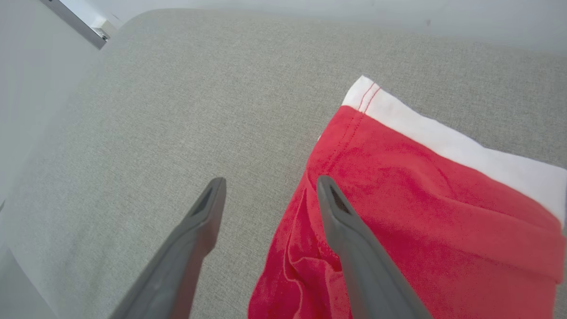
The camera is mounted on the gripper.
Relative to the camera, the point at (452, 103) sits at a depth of 8 in.
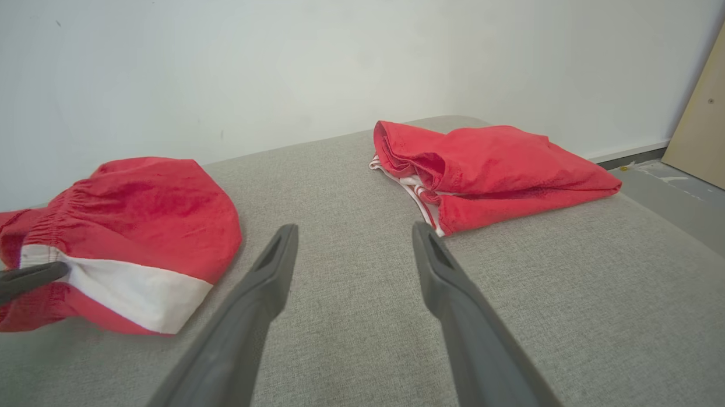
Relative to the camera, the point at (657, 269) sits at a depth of 8 in.
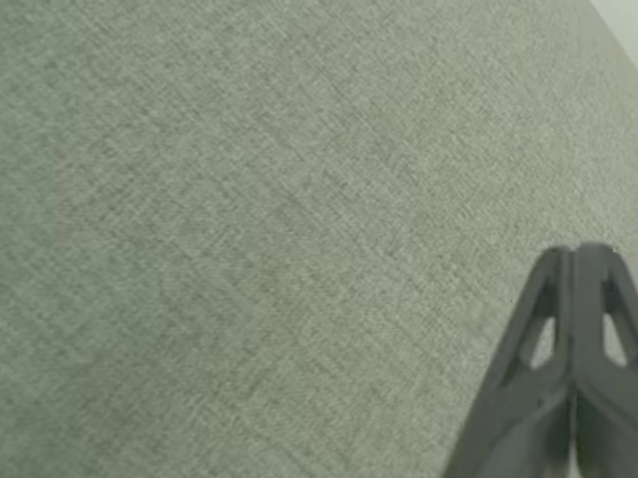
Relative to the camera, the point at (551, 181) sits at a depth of 13 in.
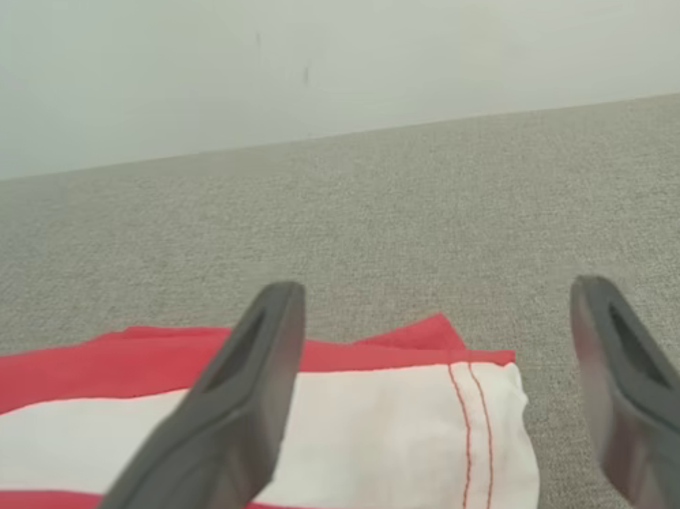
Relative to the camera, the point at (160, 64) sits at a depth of 25 in.
